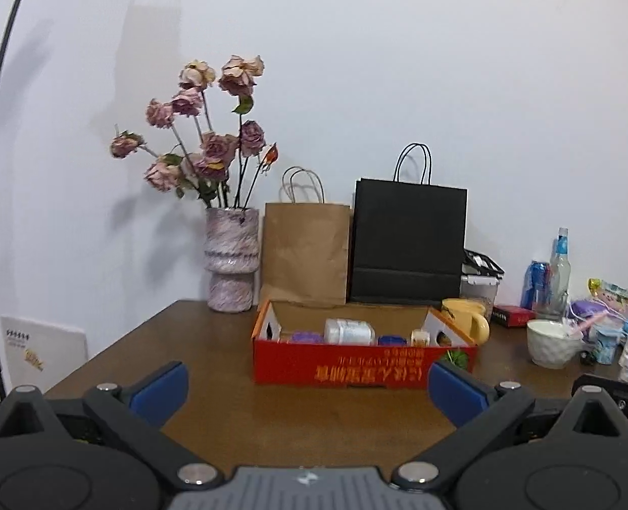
the spot at (165, 127) depth value	764 mm
the cardboard box seen at (365, 370) z distance from camera	507 mm
depth reading for the spot at (576, 233)	915 mm
how much farther the taller bag seen at (408, 244) is than the jar seen at (348, 331)	177 mm
sensor-to-table seen at (210, 388) distance	483 mm
estimated depth of the spot at (435, 267)	826 mm
depth at the spot at (389, 213)	824 mm
